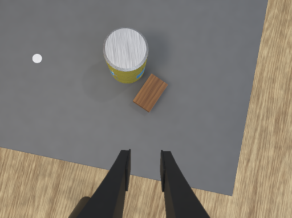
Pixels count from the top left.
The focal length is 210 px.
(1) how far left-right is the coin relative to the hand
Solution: From here, 22.7cm to the left.
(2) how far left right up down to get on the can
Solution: Move 3.4cm to the left and 4.4cm up.
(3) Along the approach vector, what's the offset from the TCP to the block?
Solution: It's 31.4cm.
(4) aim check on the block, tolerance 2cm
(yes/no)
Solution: no
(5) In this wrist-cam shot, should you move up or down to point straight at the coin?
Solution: Head up to aim at the coin.
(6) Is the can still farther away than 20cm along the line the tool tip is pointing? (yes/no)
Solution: yes
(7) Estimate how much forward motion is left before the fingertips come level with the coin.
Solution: It's 34.0cm.
